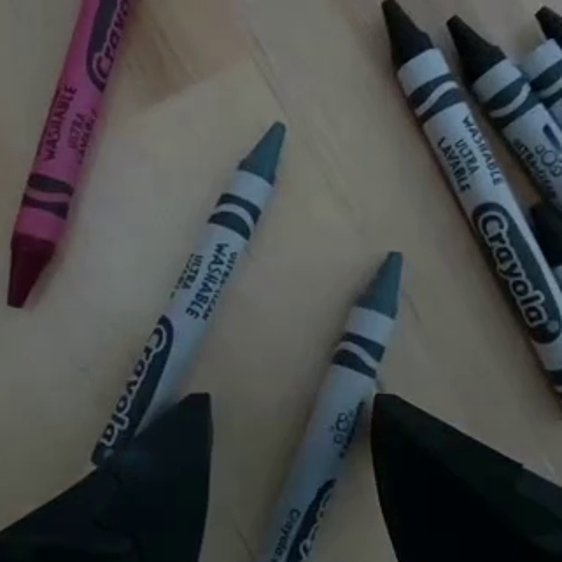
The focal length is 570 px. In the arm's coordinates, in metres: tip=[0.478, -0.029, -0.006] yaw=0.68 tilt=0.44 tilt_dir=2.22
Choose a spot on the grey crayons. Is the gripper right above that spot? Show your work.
Grey crayons: pixel (196, 288)
Going straight down, the gripper lands at: (292, 413)
Gap right in the image ≈ -0.017 m
Gap up in the image ≈ 0.023 m
Image right, in the arm's axes = (cos(yaw), sin(yaw)) = (cos(0.68), sin(0.68)) = (0.778, 0.629)
Image up, in the arm's axes = (-sin(yaw), cos(yaw)) = (-0.629, 0.778)
Move = gap right * image right + gap up * image up = -0.017 * (0.778, 0.629) + 0.023 * (-0.629, 0.778) = (-0.028, 0.007) m
Target = tip + move = (0.478, -0.029) + (-0.028, 0.007) = (0.450, -0.022) m
Length of the move = sqrt((-0.028)^2 + 0.007^2) = 0.029 m
Lined up (within 0.02 m)? 0.029 >= 0.02, so no
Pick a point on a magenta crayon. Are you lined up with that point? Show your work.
Magenta crayon: pixel (67, 142)
Going straight down, the gripper lands at: (292, 413)
Gap right in the image ≈ -0.042 m
Gap up in the image ≈ 0.050 m
Image right, in the arm's axes = (cos(yaw), sin(yaw)) = (cos(0.68), sin(0.68)) = (0.778, 0.629)
Image up, in the arm's axes = (-sin(yaw), cos(yaw)) = (-0.629, 0.778)
Move = gap right * image right + gap up * image up = -0.042 * (0.778, 0.629) + 0.050 * (-0.629, 0.778) = (-0.064, 0.012) m
Target = tip + move = (0.478, -0.029) + (-0.064, 0.012) = (0.414, -0.017) m
Length of the move = sqrt((-0.064)^2 + 0.012^2) = 0.065 m
Lined up (within 0.02 m)? 0.065 >= 0.02, so no
